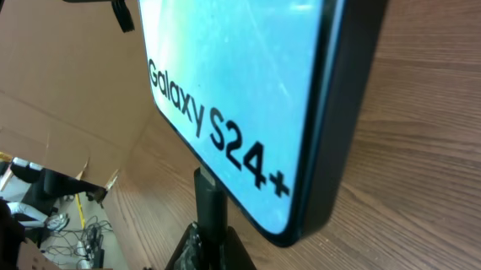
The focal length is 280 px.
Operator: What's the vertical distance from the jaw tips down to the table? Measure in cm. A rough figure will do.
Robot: approximately 33 centimeters
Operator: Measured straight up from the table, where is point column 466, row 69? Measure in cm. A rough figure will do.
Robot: approximately 0 centimeters
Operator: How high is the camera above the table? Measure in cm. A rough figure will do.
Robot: approximately 40 centimeters
